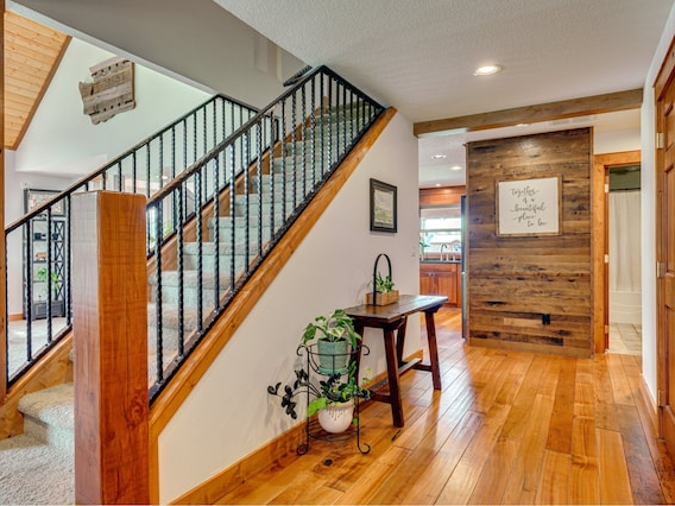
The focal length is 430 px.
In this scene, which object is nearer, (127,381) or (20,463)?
(127,381)

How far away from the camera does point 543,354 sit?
15.3ft

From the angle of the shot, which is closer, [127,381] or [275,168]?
[127,381]

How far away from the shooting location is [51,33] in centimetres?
562

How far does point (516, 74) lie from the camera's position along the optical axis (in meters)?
3.07

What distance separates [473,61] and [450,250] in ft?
21.4

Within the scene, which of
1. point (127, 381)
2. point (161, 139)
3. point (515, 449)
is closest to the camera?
point (127, 381)

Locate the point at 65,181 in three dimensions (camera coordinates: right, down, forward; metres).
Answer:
(-4.51, -1.19, 7.04)

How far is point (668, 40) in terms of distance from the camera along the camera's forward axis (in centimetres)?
236

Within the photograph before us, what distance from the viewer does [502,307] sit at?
4.91 m

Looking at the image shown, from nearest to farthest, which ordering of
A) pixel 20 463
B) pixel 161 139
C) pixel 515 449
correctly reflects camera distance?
pixel 20 463
pixel 515 449
pixel 161 139

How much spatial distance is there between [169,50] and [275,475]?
10.4ft

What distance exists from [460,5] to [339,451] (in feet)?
8.07

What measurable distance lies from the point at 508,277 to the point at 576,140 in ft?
5.16

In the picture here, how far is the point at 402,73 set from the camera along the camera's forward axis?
120 inches

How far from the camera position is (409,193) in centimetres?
422

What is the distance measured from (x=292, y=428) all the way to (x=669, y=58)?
2.84 m

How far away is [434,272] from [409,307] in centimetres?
525

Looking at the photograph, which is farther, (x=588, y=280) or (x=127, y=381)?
(x=588, y=280)

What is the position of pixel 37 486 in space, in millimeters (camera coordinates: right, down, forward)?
(-1224, 952, 1727)

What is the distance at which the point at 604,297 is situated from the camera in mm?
4723

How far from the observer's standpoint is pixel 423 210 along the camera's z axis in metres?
9.17

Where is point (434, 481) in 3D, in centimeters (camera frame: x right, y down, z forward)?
(47, 112, 214)
